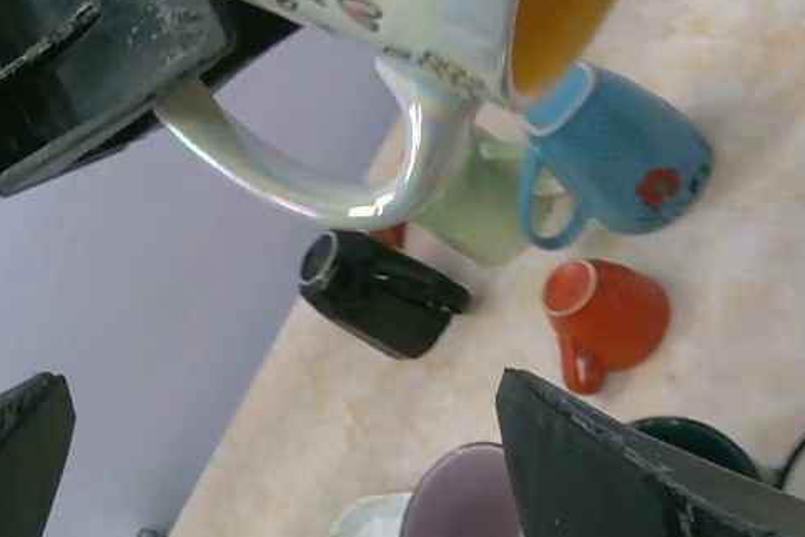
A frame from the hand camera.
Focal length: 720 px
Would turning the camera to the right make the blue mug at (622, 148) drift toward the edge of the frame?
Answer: no
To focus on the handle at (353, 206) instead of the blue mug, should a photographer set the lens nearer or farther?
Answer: nearer
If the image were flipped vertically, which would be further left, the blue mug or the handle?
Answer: the handle
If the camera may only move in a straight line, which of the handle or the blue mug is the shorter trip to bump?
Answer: the handle
